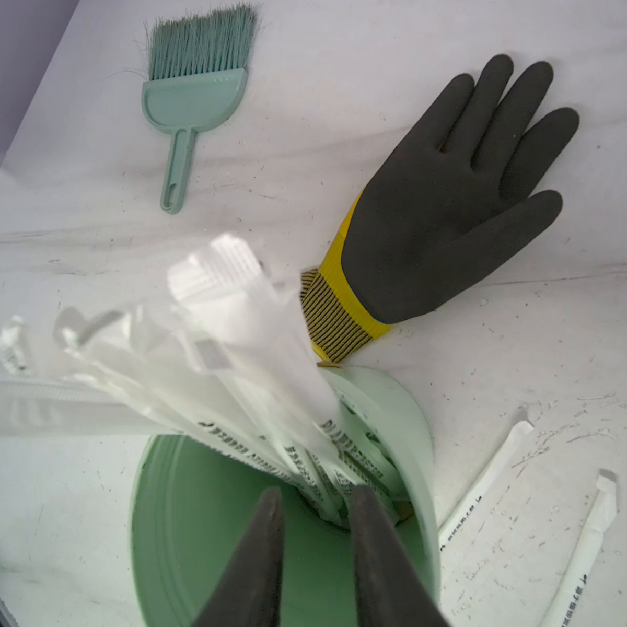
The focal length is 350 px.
Q1. Which side of the frame should the arm head for if it wants to avoid the glove: left or right?
A. left B. right
A1. A

Q2. To push the glove off the farther of the photo's left and right edges, which side of it do I poke, right or left?
A. left B. right
A2. B

